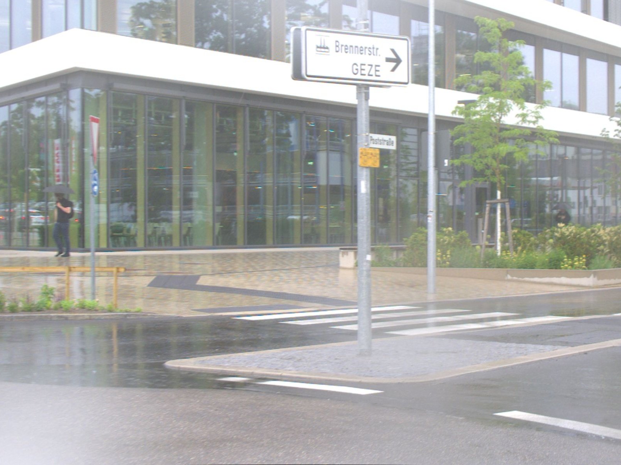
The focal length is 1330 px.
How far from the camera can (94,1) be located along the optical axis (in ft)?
122

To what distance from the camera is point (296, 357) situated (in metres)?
14.5

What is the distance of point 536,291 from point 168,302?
33.8 feet

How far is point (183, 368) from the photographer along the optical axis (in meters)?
13.5

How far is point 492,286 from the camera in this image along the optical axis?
29652mm

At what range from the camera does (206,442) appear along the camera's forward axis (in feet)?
29.1

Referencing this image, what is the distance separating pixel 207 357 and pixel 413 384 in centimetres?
332

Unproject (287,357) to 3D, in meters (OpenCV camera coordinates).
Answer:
(-0.25, 1.35, 14.49)

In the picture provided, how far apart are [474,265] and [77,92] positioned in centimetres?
1367

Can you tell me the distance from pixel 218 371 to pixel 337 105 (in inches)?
1365

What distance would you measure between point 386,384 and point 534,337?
5186 mm

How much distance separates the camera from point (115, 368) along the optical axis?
20.2m

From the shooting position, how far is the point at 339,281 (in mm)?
26916

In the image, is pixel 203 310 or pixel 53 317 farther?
pixel 203 310

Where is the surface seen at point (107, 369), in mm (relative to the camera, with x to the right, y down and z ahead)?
(-3076, 2059, 20101)

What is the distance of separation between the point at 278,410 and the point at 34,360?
10871 mm

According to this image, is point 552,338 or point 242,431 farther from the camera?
point 552,338

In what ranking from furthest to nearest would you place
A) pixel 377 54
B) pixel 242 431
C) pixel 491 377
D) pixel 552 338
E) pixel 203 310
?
pixel 203 310 → pixel 552 338 → pixel 377 54 → pixel 491 377 → pixel 242 431

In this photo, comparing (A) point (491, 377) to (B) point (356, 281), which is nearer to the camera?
(A) point (491, 377)

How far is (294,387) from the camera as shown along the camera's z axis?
12.1m

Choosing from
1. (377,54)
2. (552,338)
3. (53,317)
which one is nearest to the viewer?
(377,54)

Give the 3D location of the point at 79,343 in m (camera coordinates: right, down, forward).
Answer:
(-3.57, 1.70, 20.52)

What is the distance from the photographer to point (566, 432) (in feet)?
31.7
